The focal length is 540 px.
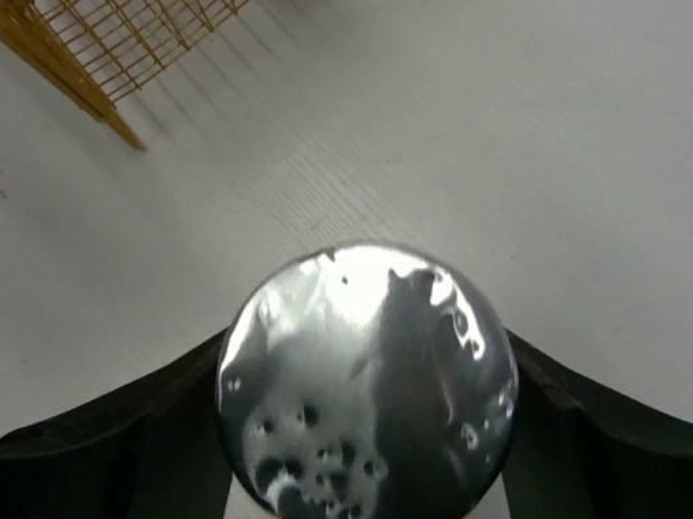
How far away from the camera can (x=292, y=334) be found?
0.096 meters

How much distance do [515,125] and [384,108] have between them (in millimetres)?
64

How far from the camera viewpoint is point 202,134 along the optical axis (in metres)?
0.267

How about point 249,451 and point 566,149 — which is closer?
point 249,451

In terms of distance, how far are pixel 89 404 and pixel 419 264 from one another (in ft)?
0.202

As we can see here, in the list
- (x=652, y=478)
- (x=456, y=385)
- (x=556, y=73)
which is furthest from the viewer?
(x=556, y=73)

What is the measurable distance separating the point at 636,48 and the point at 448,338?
0.795ft

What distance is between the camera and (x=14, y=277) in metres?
0.260

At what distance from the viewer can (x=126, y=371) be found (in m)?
0.250

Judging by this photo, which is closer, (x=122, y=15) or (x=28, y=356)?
(x=28, y=356)

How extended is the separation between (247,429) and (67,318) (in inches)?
7.74

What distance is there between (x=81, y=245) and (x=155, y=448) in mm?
204

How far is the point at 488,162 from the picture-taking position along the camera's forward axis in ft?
0.843

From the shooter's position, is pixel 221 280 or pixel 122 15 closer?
pixel 221 280

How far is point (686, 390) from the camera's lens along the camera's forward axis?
23.4cm

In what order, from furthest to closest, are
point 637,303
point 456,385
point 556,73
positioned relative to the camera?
point 556,73
point 637,303
point 456,385

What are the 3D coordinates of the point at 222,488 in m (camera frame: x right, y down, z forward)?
(-0.027, 0.051, 0.120)

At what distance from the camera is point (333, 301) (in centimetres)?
9.7

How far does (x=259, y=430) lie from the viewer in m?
0.094

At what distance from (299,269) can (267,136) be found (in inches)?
7.09

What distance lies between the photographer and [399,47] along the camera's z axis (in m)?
0.269

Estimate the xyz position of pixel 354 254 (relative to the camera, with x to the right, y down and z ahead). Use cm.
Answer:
(0.1, -0.1, 9.9)

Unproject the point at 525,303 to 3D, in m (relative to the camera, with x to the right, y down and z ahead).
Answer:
(0.082, 0.020, 0.245)
